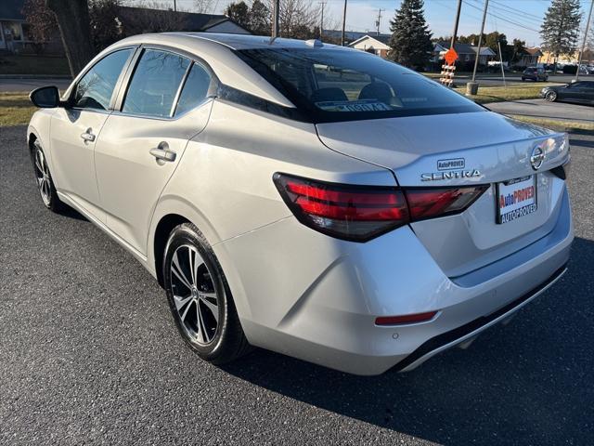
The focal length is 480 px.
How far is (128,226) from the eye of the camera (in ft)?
9.87

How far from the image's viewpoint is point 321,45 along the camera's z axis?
3.17 m

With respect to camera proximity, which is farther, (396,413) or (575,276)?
(575,276)

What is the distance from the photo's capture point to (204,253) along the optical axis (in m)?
2.26

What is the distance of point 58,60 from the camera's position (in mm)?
39875

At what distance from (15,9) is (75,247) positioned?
53.4 m

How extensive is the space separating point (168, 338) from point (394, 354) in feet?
4.88

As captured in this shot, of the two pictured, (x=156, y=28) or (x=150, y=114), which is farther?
(x=156, y=28)

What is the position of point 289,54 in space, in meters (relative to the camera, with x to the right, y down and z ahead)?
(-0.05, -0.98, 2.77)

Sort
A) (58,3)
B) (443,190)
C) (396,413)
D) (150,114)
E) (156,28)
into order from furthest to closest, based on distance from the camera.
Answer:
(156,28) > (58,3) > (150,114) > (396,413) > (443,190)

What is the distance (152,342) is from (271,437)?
1.00 m

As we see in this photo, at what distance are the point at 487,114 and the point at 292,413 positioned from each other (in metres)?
1.81

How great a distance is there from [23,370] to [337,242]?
1.87 m

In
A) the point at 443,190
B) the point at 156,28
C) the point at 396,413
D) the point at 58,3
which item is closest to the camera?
the point at 443,190

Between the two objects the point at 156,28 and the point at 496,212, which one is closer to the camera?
the point at 496,212

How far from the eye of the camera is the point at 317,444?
2.07 m

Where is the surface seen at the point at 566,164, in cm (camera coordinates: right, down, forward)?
(142, -31, 251)

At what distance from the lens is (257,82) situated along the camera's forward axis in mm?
2287

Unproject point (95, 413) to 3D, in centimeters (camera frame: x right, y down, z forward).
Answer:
(-93, 88, 220)

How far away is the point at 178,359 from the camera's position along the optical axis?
2.61m

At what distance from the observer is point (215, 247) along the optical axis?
216 cm

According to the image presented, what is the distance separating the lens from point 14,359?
257 cm

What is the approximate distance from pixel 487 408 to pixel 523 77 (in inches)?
2145
